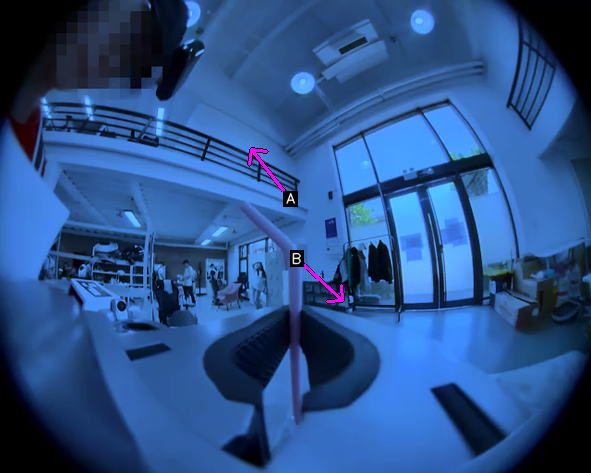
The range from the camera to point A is 3.1 metres.
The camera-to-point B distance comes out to 2.7 metres.
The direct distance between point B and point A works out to 4.2 metres.
